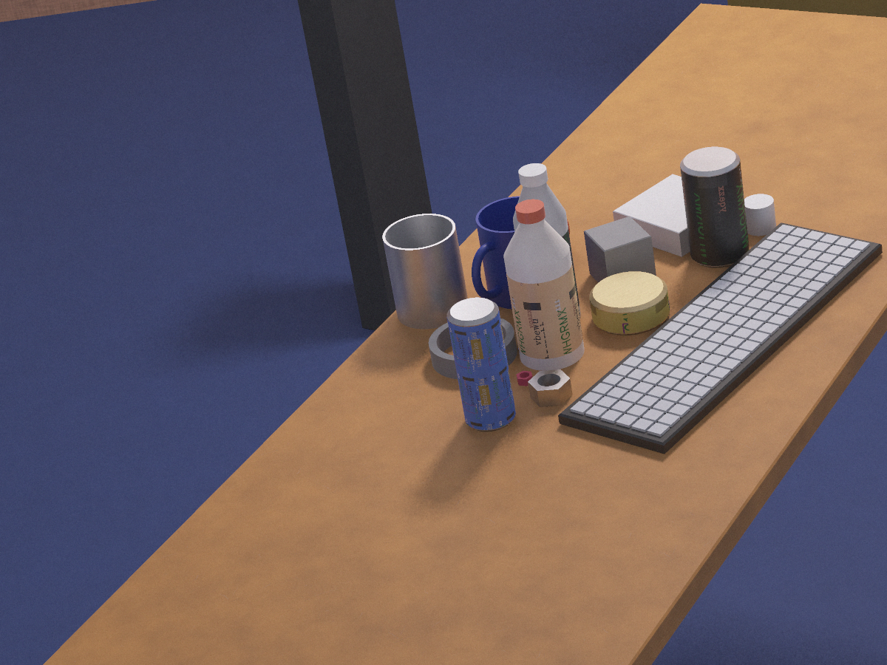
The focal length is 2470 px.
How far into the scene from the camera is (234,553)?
2.422 meters

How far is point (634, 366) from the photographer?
2.574 meters

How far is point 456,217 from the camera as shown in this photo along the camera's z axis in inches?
187.08

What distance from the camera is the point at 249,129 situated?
17.185ft

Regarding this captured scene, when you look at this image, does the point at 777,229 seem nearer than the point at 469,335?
No

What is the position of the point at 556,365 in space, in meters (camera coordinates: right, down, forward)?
(0.120, 0.035, 2.621)

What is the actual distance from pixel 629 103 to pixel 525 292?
0.641m

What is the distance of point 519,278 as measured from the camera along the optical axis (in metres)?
2.575

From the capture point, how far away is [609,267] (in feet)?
8.935

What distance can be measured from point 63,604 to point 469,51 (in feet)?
6.519

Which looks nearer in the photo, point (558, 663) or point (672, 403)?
point (558, 663)

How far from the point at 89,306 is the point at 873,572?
1727mm

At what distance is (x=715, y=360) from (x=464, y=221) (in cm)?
220.1

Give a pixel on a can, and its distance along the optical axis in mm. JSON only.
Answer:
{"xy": [629, 303], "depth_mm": 2650}

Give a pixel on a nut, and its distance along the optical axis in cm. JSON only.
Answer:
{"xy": [550, 388], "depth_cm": 255.6}

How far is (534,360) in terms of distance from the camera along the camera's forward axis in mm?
2624

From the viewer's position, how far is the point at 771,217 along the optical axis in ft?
9.179

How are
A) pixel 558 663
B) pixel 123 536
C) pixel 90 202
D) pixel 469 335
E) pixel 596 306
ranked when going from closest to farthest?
pixel 558 663, pixel 469 335, pixel 596 306, pixel 123 536, pixel 90 202

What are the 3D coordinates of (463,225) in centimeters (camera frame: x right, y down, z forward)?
(3.7, -20.4, 471.9)
